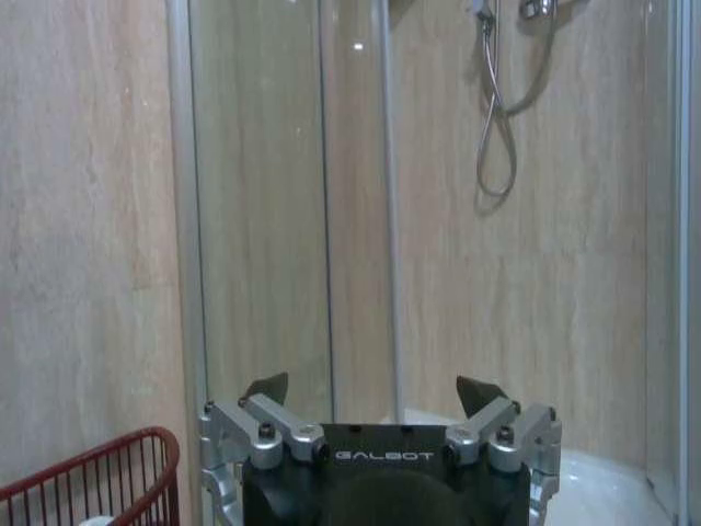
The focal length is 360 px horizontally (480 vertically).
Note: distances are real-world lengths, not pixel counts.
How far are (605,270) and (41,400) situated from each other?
1.287 metres

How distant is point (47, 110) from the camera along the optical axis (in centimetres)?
57.1

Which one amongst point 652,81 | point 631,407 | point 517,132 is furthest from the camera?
point 517,132

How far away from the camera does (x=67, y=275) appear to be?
23.06 inches

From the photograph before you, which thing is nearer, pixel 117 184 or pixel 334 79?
pixel 334 79

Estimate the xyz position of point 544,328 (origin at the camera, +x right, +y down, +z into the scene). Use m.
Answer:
(0.575, 0.149, 1.094)

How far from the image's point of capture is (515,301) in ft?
3.736

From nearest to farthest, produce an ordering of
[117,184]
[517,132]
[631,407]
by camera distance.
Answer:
[117,184], [631,407], [517,132]

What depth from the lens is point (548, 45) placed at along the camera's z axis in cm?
108.1

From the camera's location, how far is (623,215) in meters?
0.981

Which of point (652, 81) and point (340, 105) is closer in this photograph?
point (340, 105)

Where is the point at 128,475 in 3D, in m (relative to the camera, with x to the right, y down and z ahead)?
(-0.415, 0.288, 0.640)

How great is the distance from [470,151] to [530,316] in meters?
0.448

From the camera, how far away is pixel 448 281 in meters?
1.256

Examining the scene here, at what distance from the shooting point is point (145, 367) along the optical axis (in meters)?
0.675

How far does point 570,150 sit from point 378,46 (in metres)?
0.818

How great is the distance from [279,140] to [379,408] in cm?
35.3

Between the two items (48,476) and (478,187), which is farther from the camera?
(478,187)

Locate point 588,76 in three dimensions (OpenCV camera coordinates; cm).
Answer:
(66.3, -40.3, 102.6)

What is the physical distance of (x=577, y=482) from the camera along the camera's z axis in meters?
0.998

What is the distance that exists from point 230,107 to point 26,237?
35.1cm

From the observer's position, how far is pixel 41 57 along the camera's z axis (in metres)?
0.566

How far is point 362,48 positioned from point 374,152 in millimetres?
112
